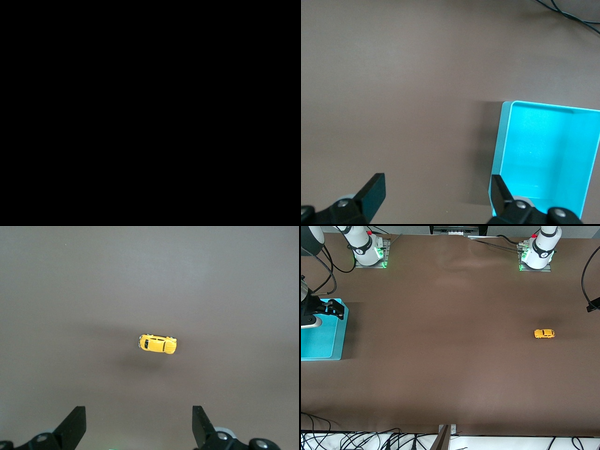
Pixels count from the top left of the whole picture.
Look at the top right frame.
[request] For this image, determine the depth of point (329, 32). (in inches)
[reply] about 19.7 in
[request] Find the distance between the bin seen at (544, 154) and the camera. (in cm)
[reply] about 56.4 cm
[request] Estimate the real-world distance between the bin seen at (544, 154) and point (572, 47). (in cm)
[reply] about 32.9 cm
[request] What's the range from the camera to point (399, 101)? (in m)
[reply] about 0.532 m
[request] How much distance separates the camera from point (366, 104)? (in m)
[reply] about 0.531 m
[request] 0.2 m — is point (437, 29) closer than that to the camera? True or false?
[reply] false
